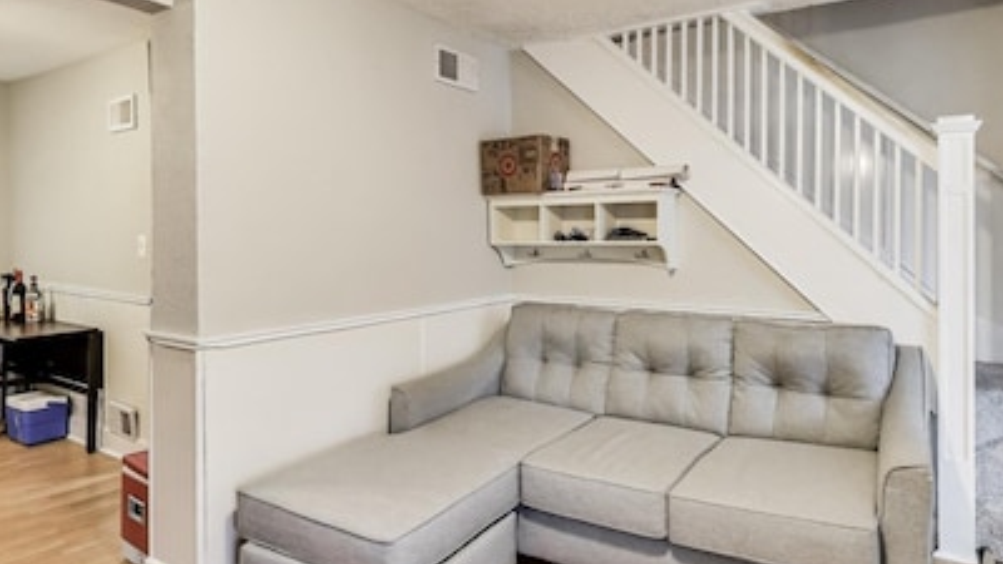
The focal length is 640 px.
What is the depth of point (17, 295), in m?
4.229
